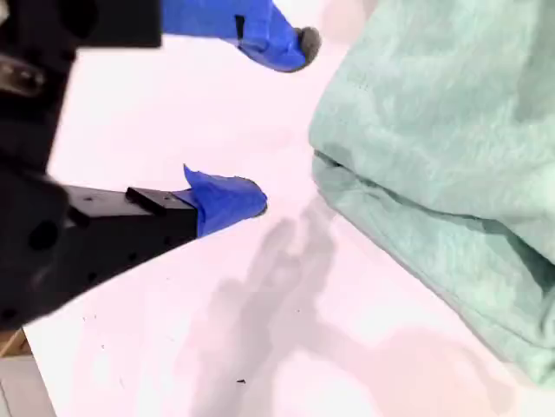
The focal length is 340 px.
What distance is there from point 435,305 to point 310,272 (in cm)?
6.8

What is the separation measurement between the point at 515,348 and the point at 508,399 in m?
0.02

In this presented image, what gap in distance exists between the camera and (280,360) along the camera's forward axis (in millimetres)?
203

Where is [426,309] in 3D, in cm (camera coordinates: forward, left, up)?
(16.3, -7.0, -4.6)

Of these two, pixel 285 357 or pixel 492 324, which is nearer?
pixel 492 324

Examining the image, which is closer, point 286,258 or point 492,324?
point 492,324

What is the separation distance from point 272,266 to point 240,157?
7.7 cm

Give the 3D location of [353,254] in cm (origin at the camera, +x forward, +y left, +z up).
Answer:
(18.5, -4.0, -2.3)

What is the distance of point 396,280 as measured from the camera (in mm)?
172

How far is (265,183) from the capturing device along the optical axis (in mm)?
220

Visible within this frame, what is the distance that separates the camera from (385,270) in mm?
175

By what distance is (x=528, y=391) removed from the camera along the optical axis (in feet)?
0.46

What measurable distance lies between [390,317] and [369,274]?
0.078 feet

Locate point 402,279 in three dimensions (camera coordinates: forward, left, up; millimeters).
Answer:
(170, -61, -33)

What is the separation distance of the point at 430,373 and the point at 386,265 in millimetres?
54

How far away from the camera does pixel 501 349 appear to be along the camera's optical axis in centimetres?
14.4

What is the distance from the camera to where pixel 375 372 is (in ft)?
0.57

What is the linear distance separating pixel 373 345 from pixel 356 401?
0.102ft

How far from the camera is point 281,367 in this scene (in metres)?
0.20

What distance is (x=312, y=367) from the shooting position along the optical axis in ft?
0.63
